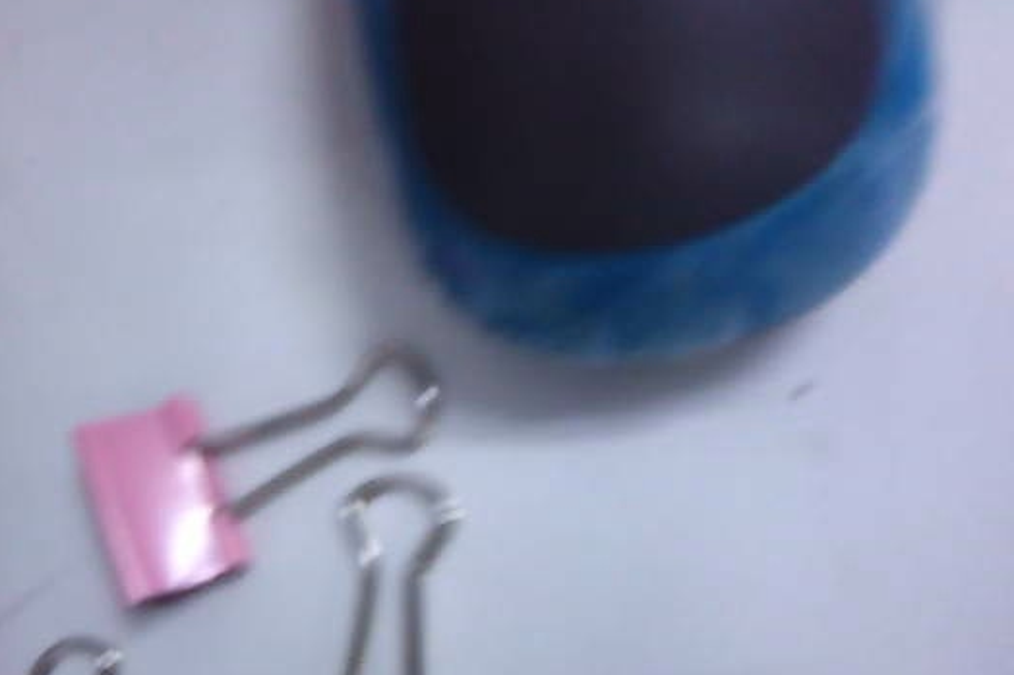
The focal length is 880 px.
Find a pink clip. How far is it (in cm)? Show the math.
Pixel: (173, 532)
Edge pixels: (99, 518), (435, 419)
Apparent span = sqrt((435 - 99)**2 + (518 - 419)**2) = 350 px
True span ~ 4.7 cm
Distance from the camera = focal length * true span / apparent span = 880 * 4.7 / 350 = 11.8 cm
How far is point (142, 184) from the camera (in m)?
0.132
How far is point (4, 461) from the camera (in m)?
0.135
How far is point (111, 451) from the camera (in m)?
0.120
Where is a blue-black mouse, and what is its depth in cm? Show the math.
Pixel: (651, 167)
Edge pixels: (399, 171), (922, 171)
Apparent span = 922 - 399 = 523 px
True span ~ 5.0 cm
Distance from the camera = focal length * true span / apparent span = 880 * 5.0 / 523 = 8.4 cm
